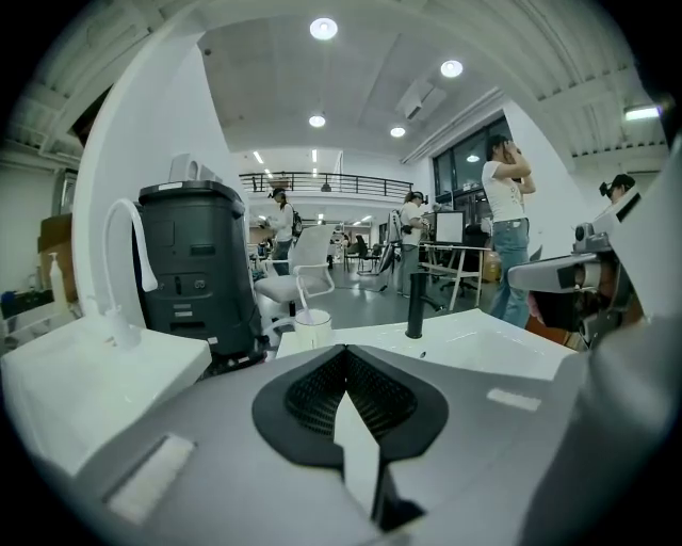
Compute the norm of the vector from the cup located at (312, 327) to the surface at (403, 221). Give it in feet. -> 6.5 feet
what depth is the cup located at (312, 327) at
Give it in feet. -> 0.9 feet
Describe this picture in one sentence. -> A fisheye view from a gripper shows a bright indoor workspace with a white sink and black faucet in front, a large dark bin on the left, and several people standing in the background.
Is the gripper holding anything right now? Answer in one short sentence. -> No, the gripper doesn't appear to be holding anything.
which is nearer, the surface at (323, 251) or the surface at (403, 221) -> the surface at (323, 251)
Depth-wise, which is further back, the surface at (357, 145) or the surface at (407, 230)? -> the surface at (357, 145)
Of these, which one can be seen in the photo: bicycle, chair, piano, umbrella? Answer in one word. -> Chair
